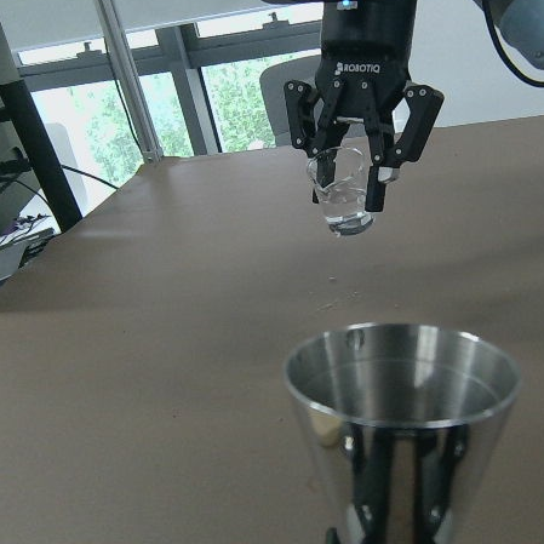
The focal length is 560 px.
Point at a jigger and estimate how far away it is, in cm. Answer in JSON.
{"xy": [400, 411], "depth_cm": 14.3}
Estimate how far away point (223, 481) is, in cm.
40.5
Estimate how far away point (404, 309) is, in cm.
56.8
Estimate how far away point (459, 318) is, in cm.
54.1
